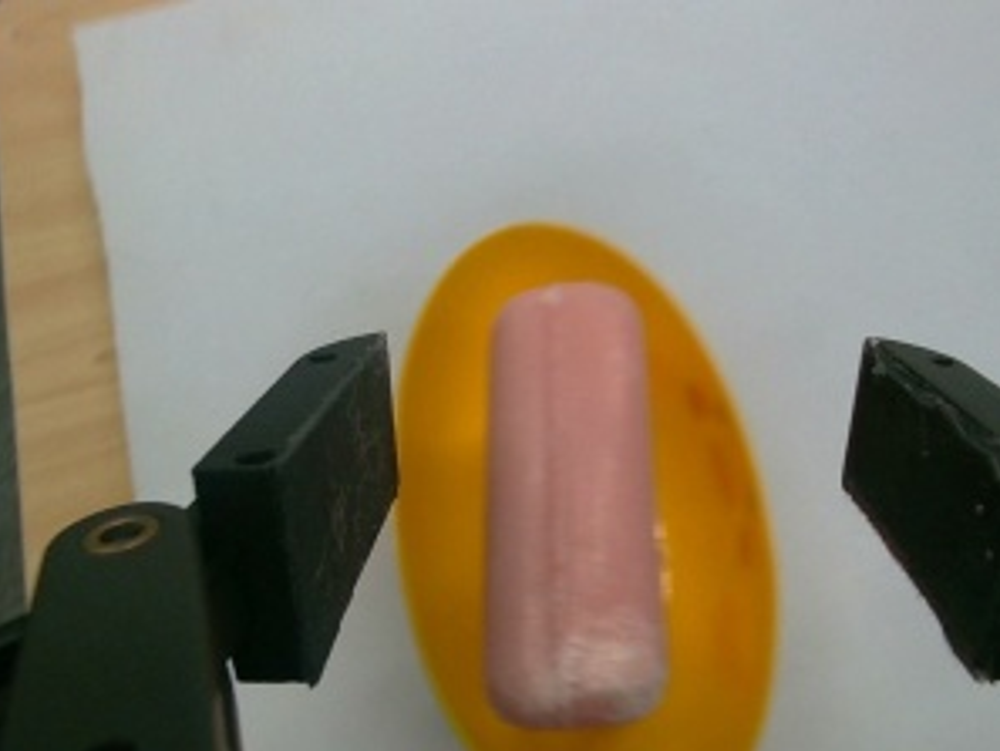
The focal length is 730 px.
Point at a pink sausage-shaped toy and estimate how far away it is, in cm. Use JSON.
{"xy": [577, 655], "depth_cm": 10.7}
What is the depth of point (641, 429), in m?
0.125
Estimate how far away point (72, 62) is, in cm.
27.4
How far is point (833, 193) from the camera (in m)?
0.239
